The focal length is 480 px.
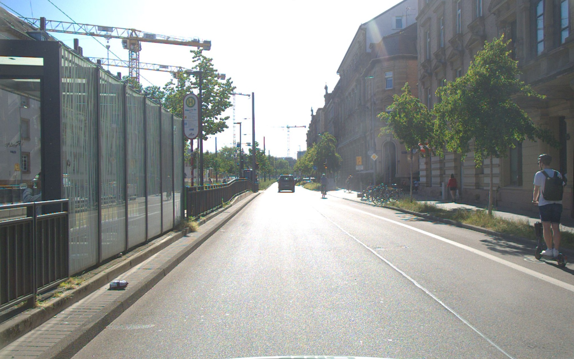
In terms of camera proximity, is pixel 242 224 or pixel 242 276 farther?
pixel 242 224

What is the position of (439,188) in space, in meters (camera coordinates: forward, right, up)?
(31.79, 9.70, -0.73)

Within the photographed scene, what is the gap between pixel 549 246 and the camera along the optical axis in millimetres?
9431

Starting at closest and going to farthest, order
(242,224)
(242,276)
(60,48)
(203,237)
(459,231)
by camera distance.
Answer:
1. (60,48)
2. (242,276)
3. (203,237)
4. (459,231)
5. (242,224)

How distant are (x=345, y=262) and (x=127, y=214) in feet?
12.8

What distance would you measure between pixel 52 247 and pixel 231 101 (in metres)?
14.2

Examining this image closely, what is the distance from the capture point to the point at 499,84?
1636 centimetres

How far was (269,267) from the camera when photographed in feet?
27.1

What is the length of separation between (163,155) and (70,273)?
5.12m

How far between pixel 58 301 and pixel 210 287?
7.30ft

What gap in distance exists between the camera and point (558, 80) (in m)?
15.7

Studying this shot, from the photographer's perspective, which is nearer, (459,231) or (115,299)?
(115,299)

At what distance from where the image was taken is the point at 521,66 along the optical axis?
1812 cm

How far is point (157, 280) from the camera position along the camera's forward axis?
691 centimetres

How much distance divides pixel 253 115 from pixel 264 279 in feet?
142

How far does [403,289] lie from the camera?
6723mm

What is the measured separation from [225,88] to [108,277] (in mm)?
12844

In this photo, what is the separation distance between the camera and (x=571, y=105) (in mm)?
16468

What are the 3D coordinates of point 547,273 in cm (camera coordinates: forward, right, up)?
(814, 432, -156)

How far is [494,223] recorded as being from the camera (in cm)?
1518

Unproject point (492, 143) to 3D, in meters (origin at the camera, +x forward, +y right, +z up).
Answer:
(14.67, 6.09, 0.97)

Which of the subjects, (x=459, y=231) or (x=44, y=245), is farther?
(x=459, y=231)

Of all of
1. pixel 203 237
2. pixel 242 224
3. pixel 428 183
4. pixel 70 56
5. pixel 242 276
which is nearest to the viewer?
pixel 70 56
